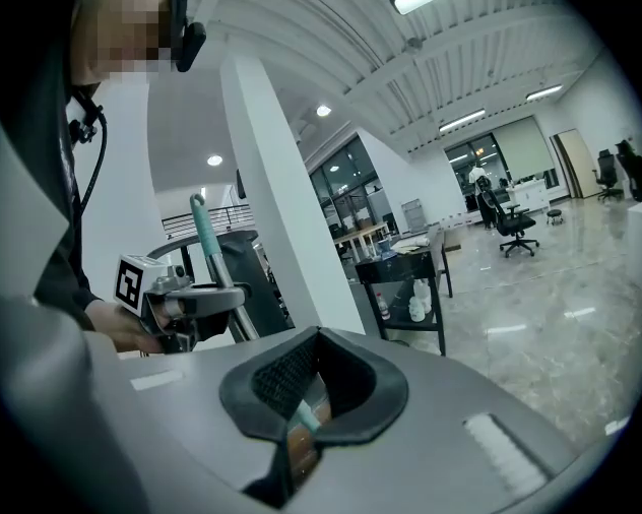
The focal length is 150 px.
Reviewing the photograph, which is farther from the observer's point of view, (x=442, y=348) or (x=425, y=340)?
(x=425, y=340)

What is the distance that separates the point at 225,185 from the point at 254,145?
25.124 feet

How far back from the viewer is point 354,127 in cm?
484.9

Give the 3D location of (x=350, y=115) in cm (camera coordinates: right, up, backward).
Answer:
(43.5, 204.5, -170.7)

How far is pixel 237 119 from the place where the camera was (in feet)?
1.75

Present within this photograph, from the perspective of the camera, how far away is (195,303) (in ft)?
0.49

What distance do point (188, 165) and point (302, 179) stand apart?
242.58 inches

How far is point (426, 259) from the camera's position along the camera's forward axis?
2.354 ft

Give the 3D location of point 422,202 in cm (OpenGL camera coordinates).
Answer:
(334.7, 177.9, -436.8)

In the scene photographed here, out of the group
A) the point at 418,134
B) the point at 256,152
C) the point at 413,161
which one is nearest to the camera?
the point at 256,152

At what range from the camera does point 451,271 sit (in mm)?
1953

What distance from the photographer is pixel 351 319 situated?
657 millimetres

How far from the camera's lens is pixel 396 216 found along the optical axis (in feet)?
16.63

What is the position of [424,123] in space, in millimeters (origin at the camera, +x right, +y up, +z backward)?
(2285, 2930, -2314)

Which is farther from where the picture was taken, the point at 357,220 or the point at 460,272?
the point at 357,220

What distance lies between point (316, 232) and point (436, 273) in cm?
67.8

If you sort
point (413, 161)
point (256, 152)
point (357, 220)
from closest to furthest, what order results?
point (256, 152)
point (413, 161)
point (357, 220)

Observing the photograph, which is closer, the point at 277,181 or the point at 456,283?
the point at 277,181

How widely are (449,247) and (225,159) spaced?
7.41 meters

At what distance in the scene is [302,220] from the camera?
561mm

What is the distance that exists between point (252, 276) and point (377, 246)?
829mm

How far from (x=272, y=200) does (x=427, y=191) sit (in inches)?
216.22

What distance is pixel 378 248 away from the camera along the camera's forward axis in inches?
40.40
